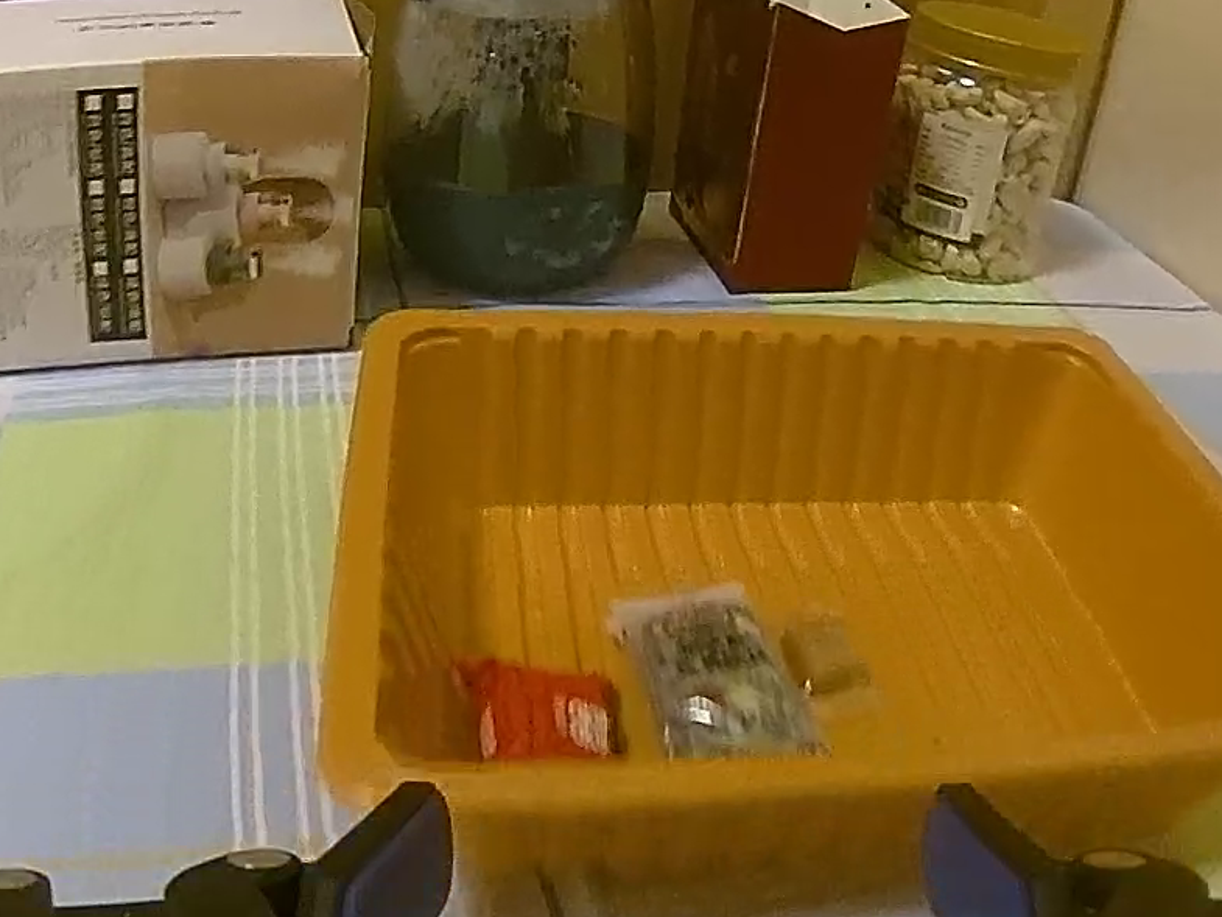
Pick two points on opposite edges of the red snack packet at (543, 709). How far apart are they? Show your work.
Actual size ≈ 3.8 cm
Edge pixels: (473, 711), (617, 708)
Size in the image = √((617 − 473)² + (711 − 708)²) = 144 px
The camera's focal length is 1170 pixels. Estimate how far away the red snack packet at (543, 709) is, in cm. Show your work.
Depth = focal length × actual size ÷ size in the image = 1170 × 3.8 ÷ 144 = 30.9 cm
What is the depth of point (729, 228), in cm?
55.2
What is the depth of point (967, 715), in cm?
34.4
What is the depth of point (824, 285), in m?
0.57
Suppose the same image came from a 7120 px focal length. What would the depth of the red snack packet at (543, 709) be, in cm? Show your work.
Depth = focal length × actual size ÷ size in the image = 7120 × 3.8 ÷ 144 = 187.9 cm
